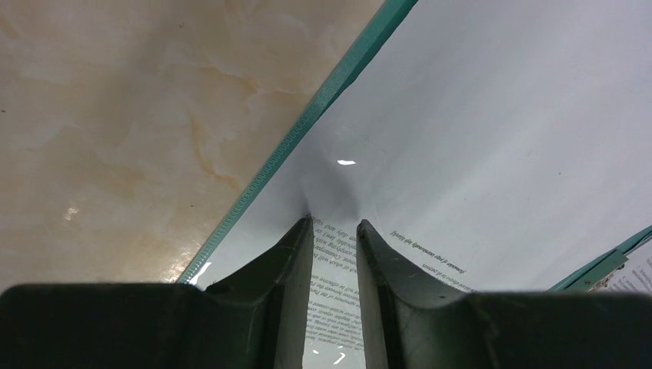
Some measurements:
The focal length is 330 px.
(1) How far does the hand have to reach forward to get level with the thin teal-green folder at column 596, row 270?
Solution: approx. 3.5 cm
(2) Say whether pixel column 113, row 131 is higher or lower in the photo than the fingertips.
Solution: higher
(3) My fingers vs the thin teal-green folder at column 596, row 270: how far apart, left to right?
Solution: right by 21.1 cm
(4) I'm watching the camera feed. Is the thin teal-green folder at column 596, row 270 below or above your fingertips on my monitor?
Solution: below
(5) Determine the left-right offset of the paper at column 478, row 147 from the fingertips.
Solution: right by 6.9 cm
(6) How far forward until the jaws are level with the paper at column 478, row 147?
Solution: approx. 3.2 cm
